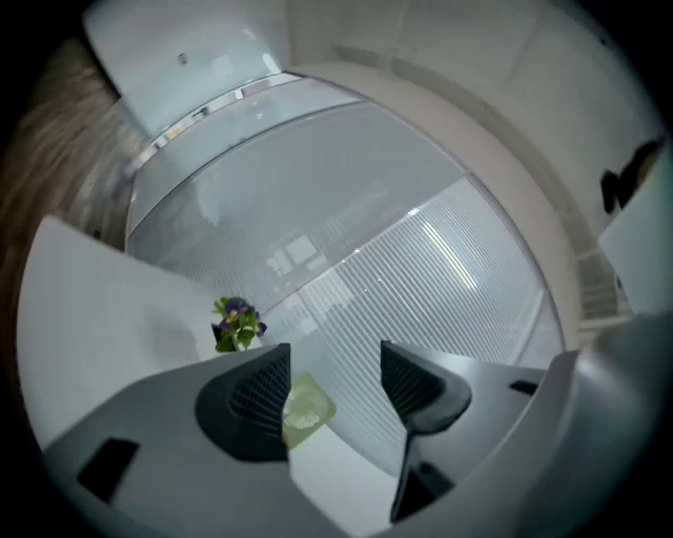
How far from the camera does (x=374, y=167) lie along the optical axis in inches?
28.55

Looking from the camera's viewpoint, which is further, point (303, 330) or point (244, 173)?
point (244, 173)

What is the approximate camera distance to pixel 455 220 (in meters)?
0.67

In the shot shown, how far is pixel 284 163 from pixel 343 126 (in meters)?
0.48

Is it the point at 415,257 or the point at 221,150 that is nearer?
the point at 415,257

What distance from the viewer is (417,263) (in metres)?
0.62

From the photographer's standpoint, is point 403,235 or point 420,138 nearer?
point 403,235

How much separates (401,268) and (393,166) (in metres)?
0.56

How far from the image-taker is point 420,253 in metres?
0.63

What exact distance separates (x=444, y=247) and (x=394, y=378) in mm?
740

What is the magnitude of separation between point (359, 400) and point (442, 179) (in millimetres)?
1160

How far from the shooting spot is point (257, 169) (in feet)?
2.31

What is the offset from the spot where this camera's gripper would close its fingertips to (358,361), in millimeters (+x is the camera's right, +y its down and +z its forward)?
(69, 292, 422)

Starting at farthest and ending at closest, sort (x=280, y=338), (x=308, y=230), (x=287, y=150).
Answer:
(x=287, y=150) > (x=308, y=230) > (x=280, y=338)

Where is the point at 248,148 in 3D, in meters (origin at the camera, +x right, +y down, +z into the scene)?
(-0.531, -0.724, 0.744)

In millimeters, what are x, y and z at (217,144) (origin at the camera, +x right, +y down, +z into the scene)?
(-800, -832, 740)

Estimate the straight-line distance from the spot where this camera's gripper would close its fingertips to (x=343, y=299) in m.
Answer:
0.47

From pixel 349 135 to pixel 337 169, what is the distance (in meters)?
0.33

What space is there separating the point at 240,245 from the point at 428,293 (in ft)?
2.66

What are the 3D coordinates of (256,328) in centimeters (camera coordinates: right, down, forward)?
(-17.5, 13.0, 30.9)

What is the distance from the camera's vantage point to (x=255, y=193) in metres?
0.67

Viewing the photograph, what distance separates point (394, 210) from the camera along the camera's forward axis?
67.0 cm

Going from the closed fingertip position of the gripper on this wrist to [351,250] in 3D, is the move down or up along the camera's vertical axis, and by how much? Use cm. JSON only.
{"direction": "up", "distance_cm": 12.5}

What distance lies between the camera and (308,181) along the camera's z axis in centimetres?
69.1

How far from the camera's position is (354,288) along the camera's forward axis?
1.940 feet

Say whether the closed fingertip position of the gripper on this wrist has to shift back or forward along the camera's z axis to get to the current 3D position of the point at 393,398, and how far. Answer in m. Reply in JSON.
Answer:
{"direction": "back", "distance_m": 0.037}

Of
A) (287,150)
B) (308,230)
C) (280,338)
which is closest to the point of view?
(280,338)
